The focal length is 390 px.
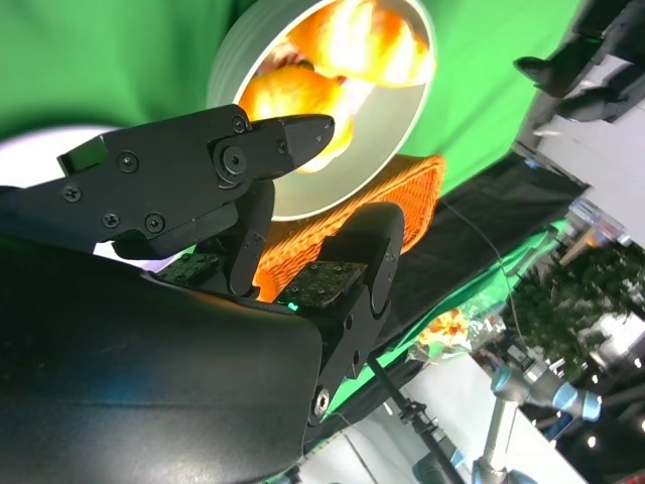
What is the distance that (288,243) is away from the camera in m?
0.403

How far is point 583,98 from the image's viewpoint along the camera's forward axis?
1.034 ft

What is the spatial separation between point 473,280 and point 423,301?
0.515ft

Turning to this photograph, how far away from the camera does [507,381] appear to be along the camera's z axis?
1.377 metres

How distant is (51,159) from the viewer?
278mm

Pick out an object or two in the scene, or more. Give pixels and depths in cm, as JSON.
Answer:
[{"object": "bowl", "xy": [292, 197], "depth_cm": 37.1}]

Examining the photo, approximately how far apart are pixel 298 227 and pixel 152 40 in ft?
0.690

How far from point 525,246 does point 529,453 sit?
103.4 centimetres

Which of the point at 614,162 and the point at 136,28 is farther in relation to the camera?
the point at 614,162

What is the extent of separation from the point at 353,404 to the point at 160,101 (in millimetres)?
1064

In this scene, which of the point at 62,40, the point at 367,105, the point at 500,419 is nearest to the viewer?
the point at 62,40

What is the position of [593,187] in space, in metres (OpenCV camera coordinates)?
(1.688, -0.346, 2.475)

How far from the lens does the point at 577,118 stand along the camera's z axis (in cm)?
31.8

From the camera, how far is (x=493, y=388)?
4.761 feet

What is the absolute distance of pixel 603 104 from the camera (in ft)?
1.029

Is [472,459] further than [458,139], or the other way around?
[472,459]

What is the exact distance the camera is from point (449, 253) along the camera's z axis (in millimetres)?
1076

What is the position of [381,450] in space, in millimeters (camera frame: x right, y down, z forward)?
(222, 880, 1637)
